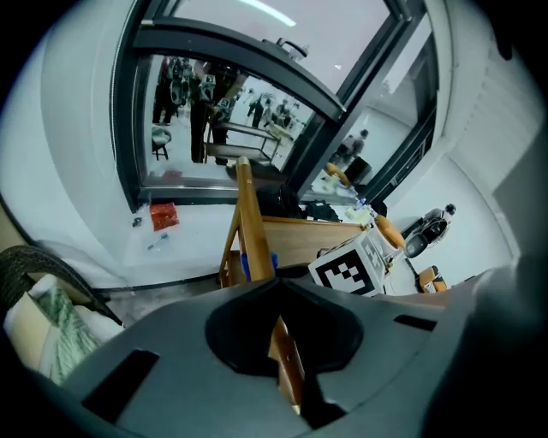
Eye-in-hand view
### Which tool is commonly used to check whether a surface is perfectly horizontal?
A spirit level

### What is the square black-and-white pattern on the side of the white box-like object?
It appears to be a fiducial marker of the kind used for visual tracking.

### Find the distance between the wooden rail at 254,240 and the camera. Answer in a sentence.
The photo places the wooden rail at 254,240 at a depth of 0.153 metres.

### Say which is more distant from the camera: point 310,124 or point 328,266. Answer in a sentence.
Looking at point 310,124 and point 328,266, the one further back is point 310,124.

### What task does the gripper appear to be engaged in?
The gripper appears to be reaching for or handling a piece of wooden furniture or a wooden frame.

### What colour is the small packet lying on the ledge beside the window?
Red

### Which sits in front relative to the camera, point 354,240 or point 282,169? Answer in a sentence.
Between point 354,240 and point 282,169, the lens is nearest to point 354,240.

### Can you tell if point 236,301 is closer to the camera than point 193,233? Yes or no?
yes

